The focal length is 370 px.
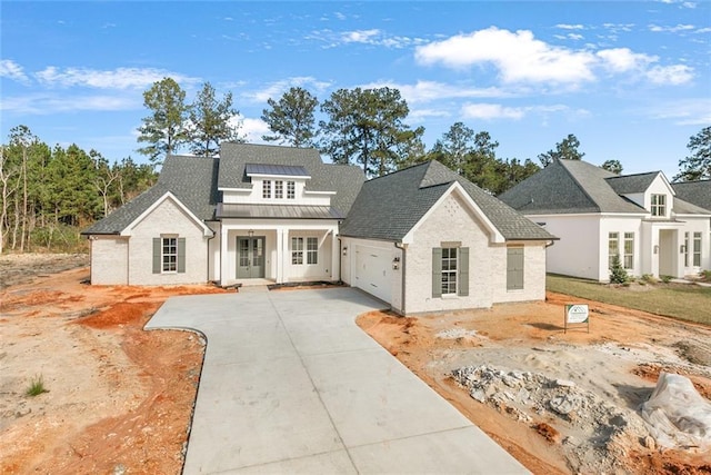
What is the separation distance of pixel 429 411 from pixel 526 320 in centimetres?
762

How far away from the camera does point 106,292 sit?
16.4 m

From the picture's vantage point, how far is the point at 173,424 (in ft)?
19.2

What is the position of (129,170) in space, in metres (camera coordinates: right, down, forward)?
(-28.80, -8.49, 46.53)

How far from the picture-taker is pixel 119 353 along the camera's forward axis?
9.17 metres

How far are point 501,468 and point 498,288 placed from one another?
1079 cm

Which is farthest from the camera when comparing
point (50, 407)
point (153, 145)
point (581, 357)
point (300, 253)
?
point (153, 145)

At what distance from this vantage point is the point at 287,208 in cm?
2012

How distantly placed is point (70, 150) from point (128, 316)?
4429cm

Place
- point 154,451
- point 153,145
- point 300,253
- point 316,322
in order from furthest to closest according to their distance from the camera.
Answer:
point 153,145 → point 300,253 → point 316,322 → point 154,451

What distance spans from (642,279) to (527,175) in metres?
28.3

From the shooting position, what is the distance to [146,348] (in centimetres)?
958

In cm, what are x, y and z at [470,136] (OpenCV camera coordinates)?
(1550, -1363, 4925)

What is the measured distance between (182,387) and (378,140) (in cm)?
3718

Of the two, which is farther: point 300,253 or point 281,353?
point 300,253

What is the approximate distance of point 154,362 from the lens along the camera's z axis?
8.70 metres

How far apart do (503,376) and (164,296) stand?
14.1 m

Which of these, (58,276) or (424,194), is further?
(58,276)

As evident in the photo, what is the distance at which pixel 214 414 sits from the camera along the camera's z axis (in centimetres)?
600

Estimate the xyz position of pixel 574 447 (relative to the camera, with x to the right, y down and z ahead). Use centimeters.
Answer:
(324, 310, 539)

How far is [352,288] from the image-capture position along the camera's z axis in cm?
1756

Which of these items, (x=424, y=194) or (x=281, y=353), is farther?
(x=424, y=194)

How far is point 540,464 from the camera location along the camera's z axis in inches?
197
